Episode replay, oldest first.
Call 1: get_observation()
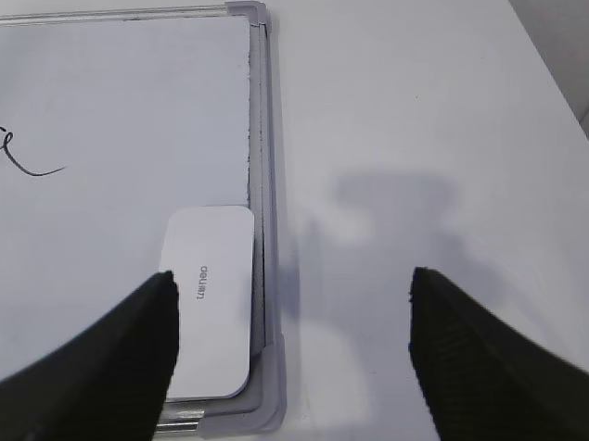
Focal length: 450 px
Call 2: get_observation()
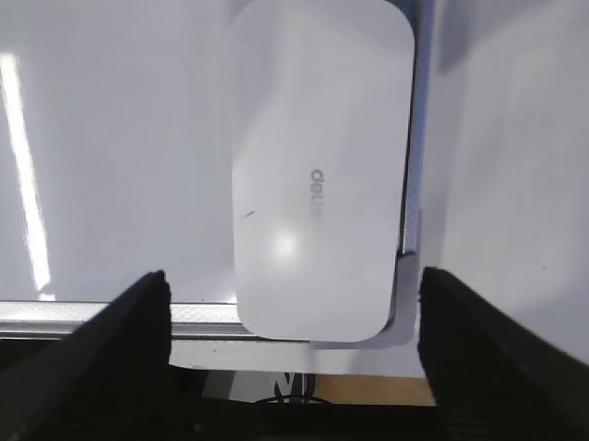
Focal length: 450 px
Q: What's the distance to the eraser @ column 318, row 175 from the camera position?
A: ~0.158 meters.
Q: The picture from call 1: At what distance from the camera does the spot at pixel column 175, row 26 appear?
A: ~0.507 meters.
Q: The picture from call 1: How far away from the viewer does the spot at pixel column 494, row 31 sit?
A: ~0.499 meters.
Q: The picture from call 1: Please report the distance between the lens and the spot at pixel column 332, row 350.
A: ~0.306 meters.
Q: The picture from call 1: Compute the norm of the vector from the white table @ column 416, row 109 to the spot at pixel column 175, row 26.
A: ~0.284 meters.
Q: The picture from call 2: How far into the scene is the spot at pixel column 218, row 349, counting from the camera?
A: ~0.240 meters.
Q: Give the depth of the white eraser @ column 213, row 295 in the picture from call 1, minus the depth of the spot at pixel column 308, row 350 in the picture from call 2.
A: 0.046 meters.
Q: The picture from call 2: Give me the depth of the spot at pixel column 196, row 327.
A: ~0.216 meters.
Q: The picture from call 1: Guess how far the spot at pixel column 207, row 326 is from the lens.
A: ~0.274 meters.
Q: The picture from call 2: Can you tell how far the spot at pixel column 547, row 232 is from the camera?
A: ~0.206 meters.
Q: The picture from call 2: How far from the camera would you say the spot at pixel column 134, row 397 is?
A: ~0.099 meters.
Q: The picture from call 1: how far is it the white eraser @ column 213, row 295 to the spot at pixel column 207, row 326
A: ~0.020 meters.
